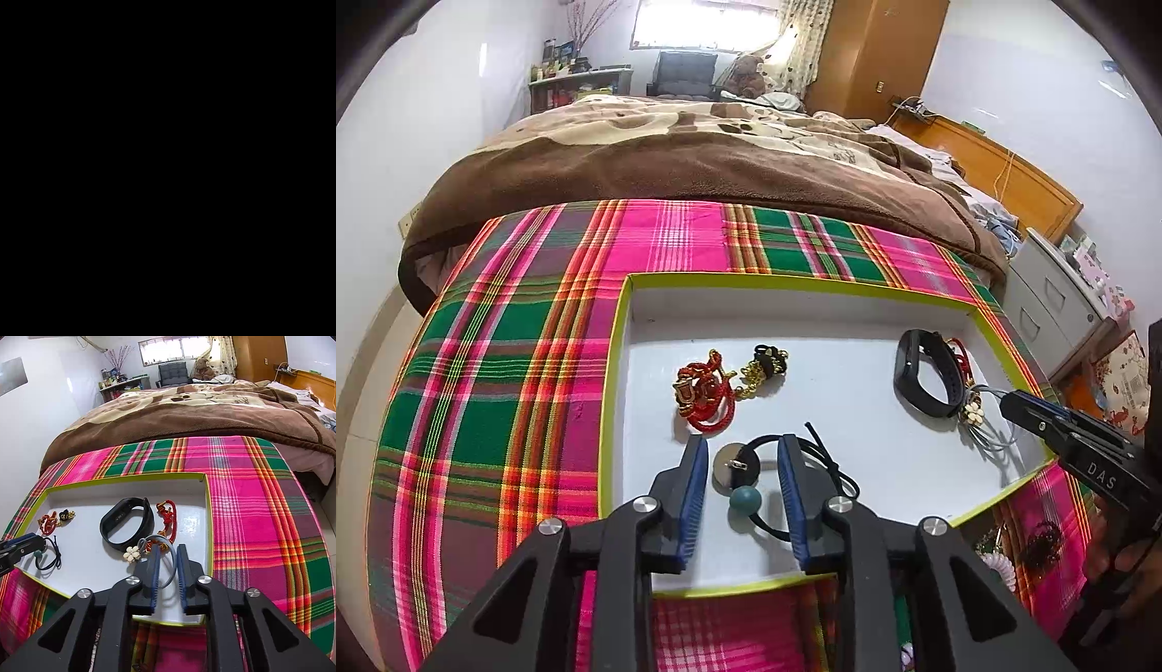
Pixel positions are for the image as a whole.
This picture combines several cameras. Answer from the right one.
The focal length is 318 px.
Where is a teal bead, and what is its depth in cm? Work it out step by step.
Location: (745, 500)
Opposite edges: (728, 501), (762, 501)
Apparent span = 762 - 728 = 34 px
Physical span ≈ 1.3 cm
Distance = focal length · physical span / apparent span = 318 · 1.3 / 34 = 12.2 cm
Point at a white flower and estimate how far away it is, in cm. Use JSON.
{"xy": [973, 412], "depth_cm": 16.6}
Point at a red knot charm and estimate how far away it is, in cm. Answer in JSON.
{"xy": [705, 398], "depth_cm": 14.9}
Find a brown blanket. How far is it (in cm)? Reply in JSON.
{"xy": [698, 160], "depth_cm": 54.7}
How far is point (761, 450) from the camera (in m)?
0.146
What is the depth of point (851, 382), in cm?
18.3
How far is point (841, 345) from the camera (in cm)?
19.9
